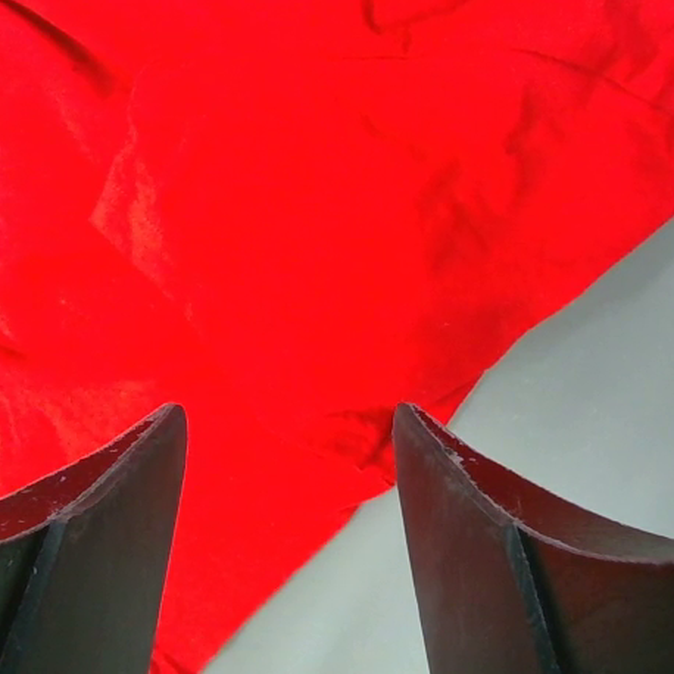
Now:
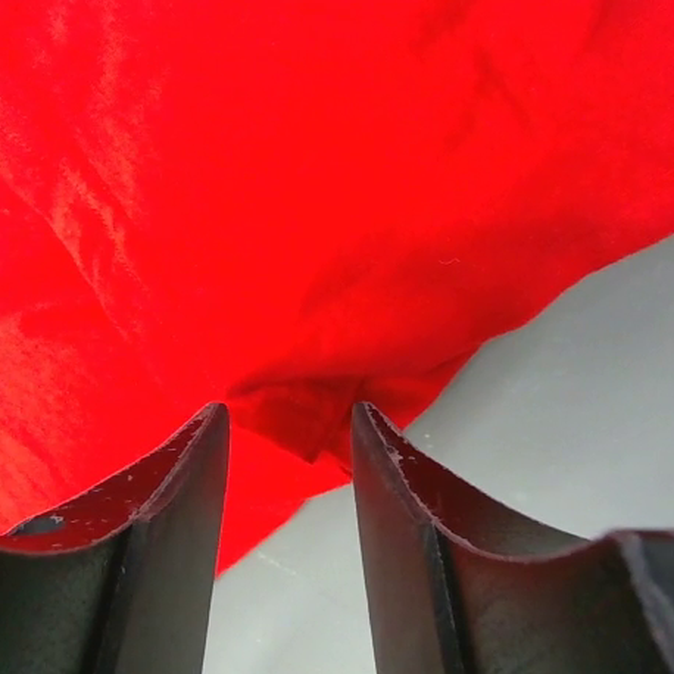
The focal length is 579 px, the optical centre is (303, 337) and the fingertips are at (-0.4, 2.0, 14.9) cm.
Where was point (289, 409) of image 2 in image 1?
[346, 433]
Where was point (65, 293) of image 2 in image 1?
[191, 360]
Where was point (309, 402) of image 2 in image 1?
[356, 428]
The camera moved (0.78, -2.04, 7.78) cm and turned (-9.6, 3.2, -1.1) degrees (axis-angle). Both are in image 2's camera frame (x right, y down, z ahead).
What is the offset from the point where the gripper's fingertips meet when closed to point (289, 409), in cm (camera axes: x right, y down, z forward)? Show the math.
Match in image 1: (346, 433)
Lens distortion: small
With the camera's turn undone = (346, 433) rotated by (9.6, -3.2, 1.1) degrees = (312, 335)
Disparity in y = 335 - 409 = -74 px
Pixels from centre = 335 - 337 = -2 px
Depth = (focal length * move down - pixels from centre * move ahead) / disparity = (579 * (-2.04) - (-2) * 7.78) / (-74) = (-1181.16 - (-15.56)) / (-74) = -1165.6 / (-74) = 15.8 cm
Right of the camera = (x - centre x) * depth / focal length = (289 - 303) * 15.8 / 579 = -0.4 cm
Down from the camera = (y - centre y) * depth / focal length = (409 - 337) * 15.8 / 579 = 2.0 cm
From the fingertips = (right, down, depth) - fingertips = (-0.4, 2.0, 15.8) - (-0.4, 2.0, 14.9) = (0.0, 0.0, 0.9) cm
Between the fingers? maybe
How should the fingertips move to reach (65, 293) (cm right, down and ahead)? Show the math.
Match in image 1: (191, 360)
Lens distortion: small
With the camera's turn undone = (191, 360) rotated by (9.6, -3.2, 1.1) degrees = (156, 260)
Disparity in x = 156 - 65 = 91 px
Pixels from centre = 156 - 303 = -147 px
Depth = (focal length * move right - pixels from centre * move ahead) / disparity = (579 * 0.78 - (-147) * 7.78) / 91 = (451.62 - (-1143.66)) / 91 = 1595.28 / 91 = 17.5 cm
Right of the camera = (x - centre x) * depth / focal length = (65 - 303) * 17.5 / 579 = -7.2 cm
Down from the camera = (y - centre y) * depth / focal length = (293 - 337) * 17.5 / 579 = -1.3 cm
From the fingertips = (right, down, depth) - fingertips = (-7.2, -1.3, 17.5) - (-0.4, 2.0, 14.9) = (-6.8, -3.3, 2.6) cm
Between the fingers? no
